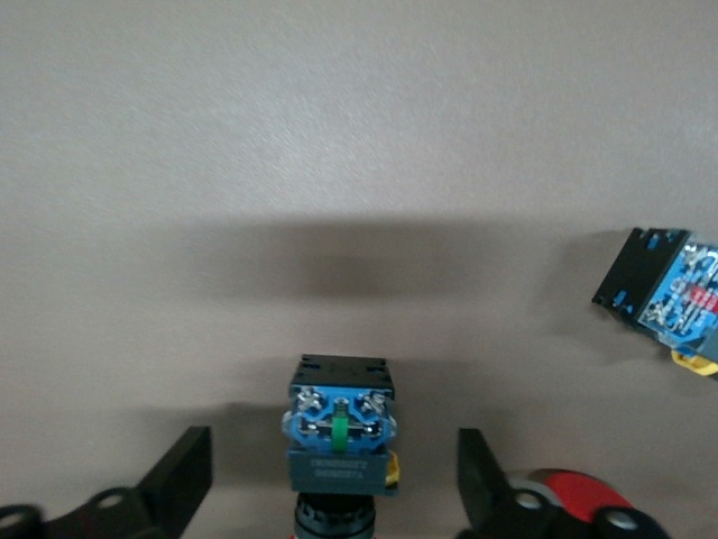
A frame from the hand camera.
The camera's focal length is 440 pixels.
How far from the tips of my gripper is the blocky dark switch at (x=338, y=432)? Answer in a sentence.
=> I'd put it at 24 millimeters.
